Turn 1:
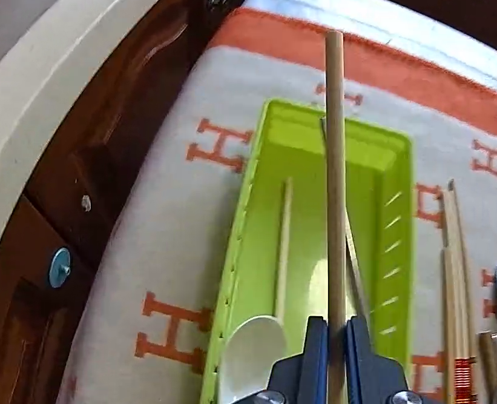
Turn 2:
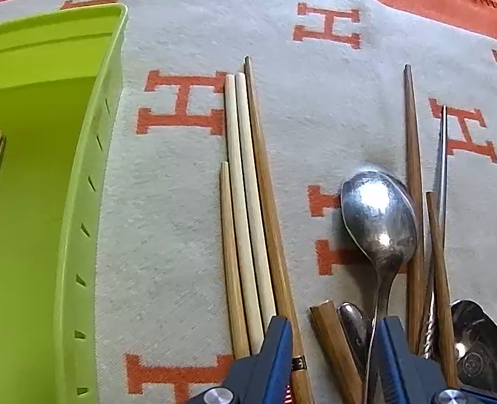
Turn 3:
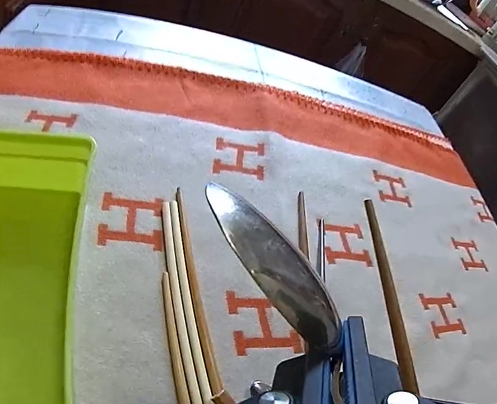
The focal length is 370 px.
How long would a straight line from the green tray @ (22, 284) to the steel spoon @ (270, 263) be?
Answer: about 178 mm
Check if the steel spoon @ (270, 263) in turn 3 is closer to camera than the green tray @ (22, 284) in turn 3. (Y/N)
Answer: Y
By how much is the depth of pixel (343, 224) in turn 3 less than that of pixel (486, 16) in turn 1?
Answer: 389 mm
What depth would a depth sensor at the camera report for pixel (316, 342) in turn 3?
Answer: about 100 mm
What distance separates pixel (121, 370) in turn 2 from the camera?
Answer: about 138 mm
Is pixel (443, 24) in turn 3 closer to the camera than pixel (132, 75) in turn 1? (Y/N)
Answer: N
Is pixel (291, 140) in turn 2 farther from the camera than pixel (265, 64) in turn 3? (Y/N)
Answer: N
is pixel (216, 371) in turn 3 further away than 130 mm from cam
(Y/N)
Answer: Y
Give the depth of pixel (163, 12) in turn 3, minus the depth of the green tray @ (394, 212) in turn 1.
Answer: 531 mm
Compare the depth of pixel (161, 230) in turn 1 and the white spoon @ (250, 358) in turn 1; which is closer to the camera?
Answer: the white spoon @ (250, 358) in turn 1
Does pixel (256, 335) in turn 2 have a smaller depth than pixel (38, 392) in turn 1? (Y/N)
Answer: Y
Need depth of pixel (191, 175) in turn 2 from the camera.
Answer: about 177 mm
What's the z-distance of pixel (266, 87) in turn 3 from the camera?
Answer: about 416 mm
